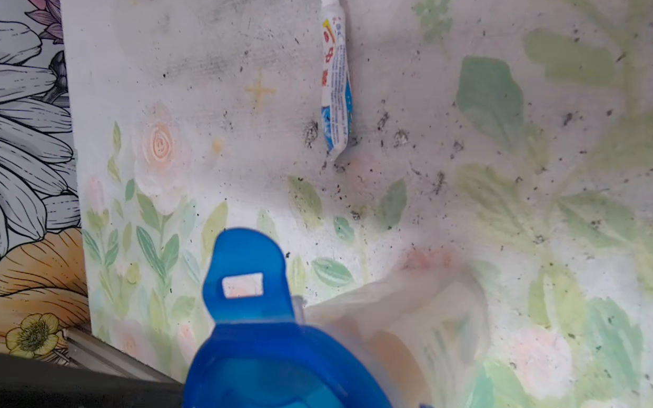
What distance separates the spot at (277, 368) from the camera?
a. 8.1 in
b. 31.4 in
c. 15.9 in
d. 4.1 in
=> d
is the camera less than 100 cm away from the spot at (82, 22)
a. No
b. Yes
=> b
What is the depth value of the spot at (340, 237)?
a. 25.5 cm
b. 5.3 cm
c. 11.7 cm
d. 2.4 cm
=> a
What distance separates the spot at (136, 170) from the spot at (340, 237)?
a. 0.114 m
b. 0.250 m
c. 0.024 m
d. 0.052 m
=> b
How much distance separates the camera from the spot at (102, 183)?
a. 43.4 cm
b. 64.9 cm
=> a
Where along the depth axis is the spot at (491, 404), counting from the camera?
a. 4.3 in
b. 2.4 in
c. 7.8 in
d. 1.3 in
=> c
